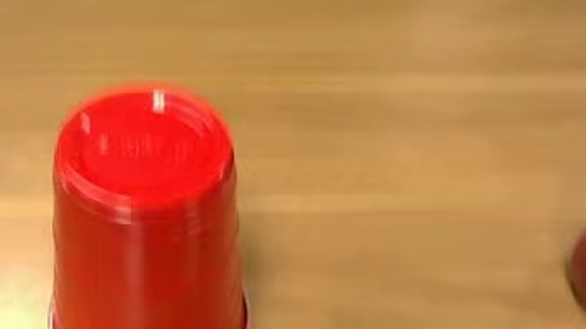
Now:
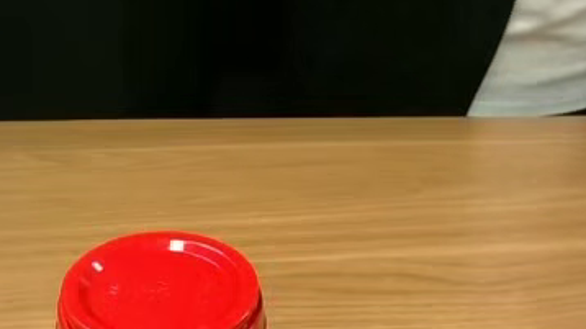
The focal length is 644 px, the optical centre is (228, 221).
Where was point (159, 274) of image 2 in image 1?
[142, 133]
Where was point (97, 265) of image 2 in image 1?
[87, 121]
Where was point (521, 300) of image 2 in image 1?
[479, 136]
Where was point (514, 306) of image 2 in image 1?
[472, 142]
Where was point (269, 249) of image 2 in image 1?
[249, 72]
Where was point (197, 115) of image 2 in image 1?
out of view
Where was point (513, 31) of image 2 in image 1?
out of view
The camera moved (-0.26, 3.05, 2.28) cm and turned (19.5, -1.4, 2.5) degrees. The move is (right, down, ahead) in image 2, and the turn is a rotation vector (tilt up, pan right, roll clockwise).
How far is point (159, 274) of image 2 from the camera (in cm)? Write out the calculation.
Match in image 1: (142, 133)
Lens distortion: small
Corrected for the turn = (142, 133) rotated by (-19.5, 1.4, -2.5) degrees = (158, 358)
Shift in y = 358 - 274 = 84 px
Pixels from centre = 358 - 221 = 137 px
Depth = (focal length * move down - pixels from centre * move ahead) / shift = (644 * 3.05 - 137 * 2.28) / 84 = (1964.2 - 312.36) / 84 = 1651.84 / 84 = 19.7 cm
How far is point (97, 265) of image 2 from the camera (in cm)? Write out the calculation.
Match in image 1: (87, 121)
Lens distortion: small
Corrected for the turn = (87, 121) rotated by (-19.5, 1.4, -2.5) degrees = (103, 348)
Shift in y = 348 - 265 = 83 px
Pixels from centre = 348 - 221 = 127 px
Depth = (focal length * move down - pixels from centre * move ahead) / shift = (644 * 3.05 - 127 * 2.28) / 83 = (1964.2 - 289.56) / 83 = 1674.64 / 83 = 20.2 cm
